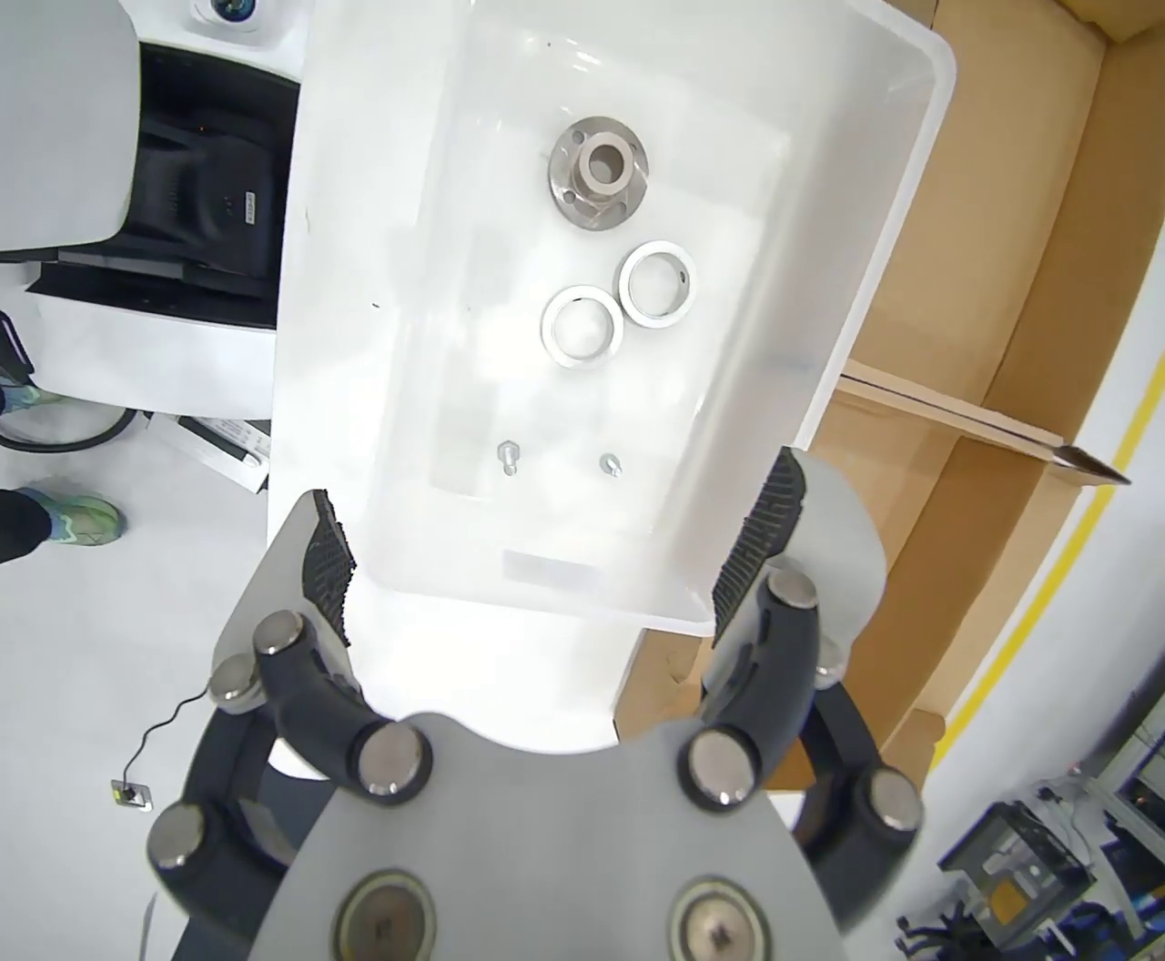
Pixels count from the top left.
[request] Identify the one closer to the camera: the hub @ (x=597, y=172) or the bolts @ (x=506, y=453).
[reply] hub
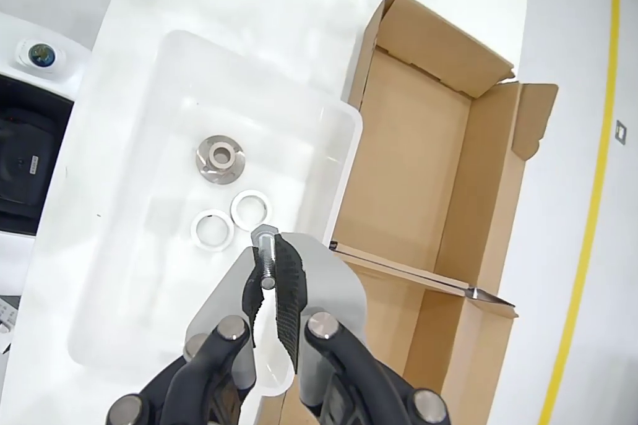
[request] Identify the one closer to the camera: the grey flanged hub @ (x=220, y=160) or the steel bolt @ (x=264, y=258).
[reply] steel bolt
